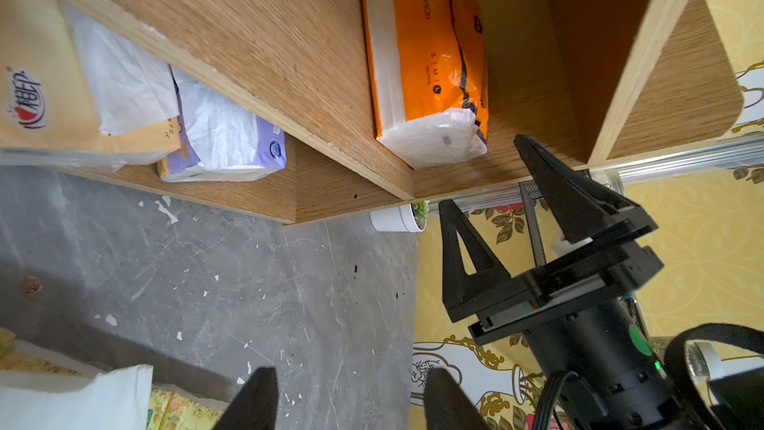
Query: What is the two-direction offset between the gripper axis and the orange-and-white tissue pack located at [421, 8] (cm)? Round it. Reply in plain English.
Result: 6 centimeters to the right and 10 centimeters up in the gripper frame.
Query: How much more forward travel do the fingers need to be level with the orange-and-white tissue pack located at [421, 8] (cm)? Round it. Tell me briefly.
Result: Around 21 centimeters to go.
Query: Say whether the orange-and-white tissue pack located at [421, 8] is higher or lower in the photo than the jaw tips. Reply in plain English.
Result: In the photo, the orange-and-white tissue pack located at [421, 8] appears higher than the jaw tips.
